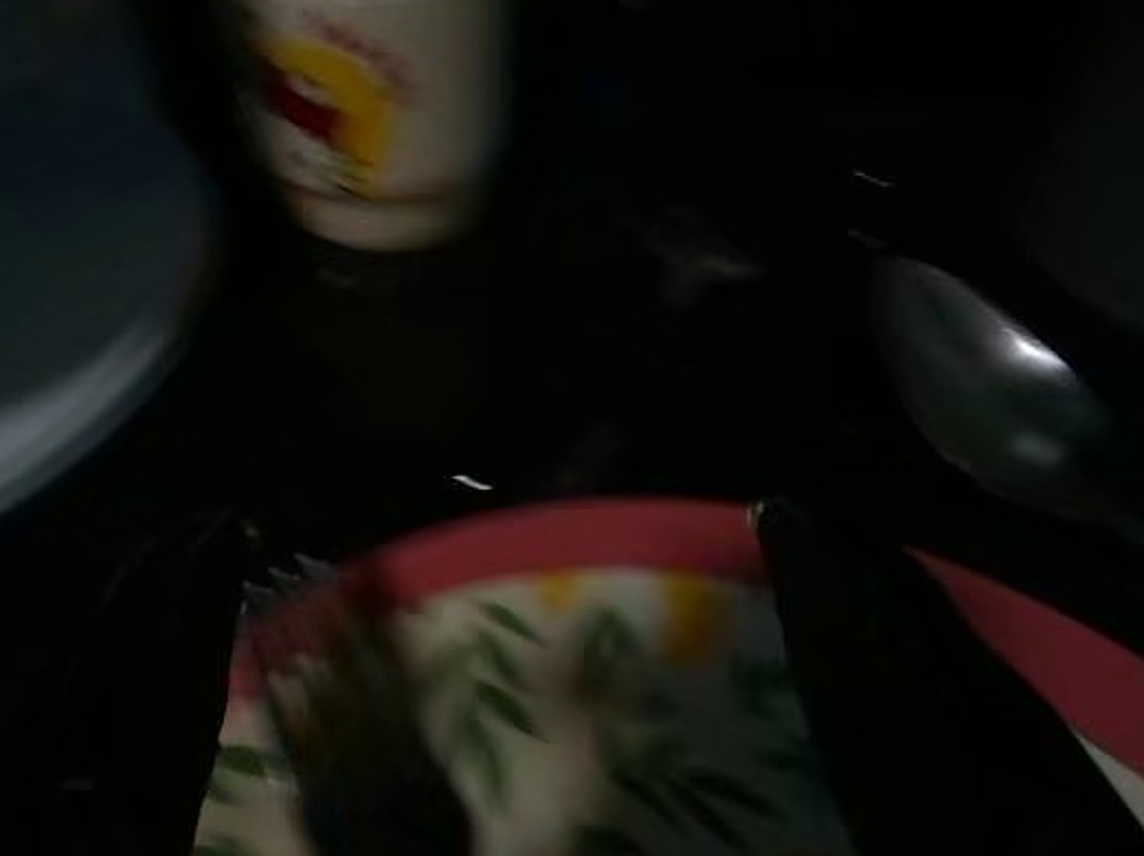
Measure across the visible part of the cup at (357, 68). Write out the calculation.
Actual size ≈ 6.8 cm
Edge pixels: (251, 68), (506, 68)
Size in pixels = 506 − 251 = 255 px
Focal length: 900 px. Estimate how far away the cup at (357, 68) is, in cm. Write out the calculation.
Distance from the camera = focal length × actual size / size in pixels = 900 × 6.8 / 255 = 24.0 cm
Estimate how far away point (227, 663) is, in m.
0.096
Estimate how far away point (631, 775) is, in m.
0.138
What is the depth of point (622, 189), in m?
0.271
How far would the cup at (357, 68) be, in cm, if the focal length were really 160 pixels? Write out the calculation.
Distance from the camera = focal length × actual size / size in pixels = 160 × 6.8 / 255 = 4.3 cm
